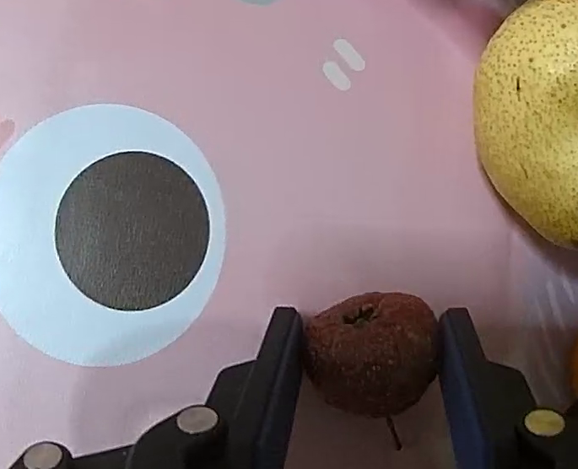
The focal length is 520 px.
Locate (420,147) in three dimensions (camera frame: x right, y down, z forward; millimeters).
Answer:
(39, -26, 149)

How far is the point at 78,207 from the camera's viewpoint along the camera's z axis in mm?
128

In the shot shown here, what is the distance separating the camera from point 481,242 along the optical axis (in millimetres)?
147

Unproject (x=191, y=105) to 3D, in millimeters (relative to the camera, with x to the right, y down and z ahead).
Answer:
(-27, -35, 139)

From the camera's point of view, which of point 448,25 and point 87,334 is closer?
point 87,334

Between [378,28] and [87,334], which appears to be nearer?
[87,334]

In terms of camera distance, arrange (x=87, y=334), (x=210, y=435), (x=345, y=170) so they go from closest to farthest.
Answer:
(x=210, y=435) → (x=87, y=334) → (x=345, y=170)

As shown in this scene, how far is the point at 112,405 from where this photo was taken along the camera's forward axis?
0.121 meters

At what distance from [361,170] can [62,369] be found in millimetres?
97

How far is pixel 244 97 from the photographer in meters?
0.142

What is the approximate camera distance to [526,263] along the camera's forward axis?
0.487ft

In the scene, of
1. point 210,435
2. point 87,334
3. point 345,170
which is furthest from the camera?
point 345,170

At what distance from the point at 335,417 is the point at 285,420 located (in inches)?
1.46

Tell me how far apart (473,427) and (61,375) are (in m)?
0.097

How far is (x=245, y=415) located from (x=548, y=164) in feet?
0.282

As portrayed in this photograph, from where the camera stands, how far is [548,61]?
0.342ft

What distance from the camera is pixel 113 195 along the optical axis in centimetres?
13.1

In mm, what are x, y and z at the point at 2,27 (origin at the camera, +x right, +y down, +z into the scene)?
(-89, -60, 132)

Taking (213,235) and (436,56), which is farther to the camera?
(436,56)

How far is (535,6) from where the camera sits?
0.109 metres

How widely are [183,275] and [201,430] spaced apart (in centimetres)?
5.6

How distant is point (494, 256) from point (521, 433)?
0.270ft

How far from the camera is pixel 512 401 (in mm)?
82
